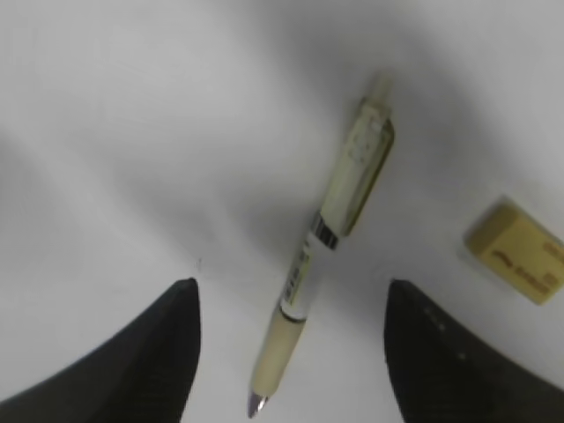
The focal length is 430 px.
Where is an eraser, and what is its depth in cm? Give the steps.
Location: (517, 262)
Edges: (500, 277), (542, 226)
Size in the image = √((542 - 500)² + (277 - 226)²) = 66 px
Physical size ≈ 2.3 cm
Depth = focal length × physical size / size in the image = 430 × 2.3 / 66 = 15.0 cm
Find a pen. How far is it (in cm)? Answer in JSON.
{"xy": [330, 234], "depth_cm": 15.7}
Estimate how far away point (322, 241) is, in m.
0.158
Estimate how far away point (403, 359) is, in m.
0.104
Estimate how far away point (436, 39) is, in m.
0.140
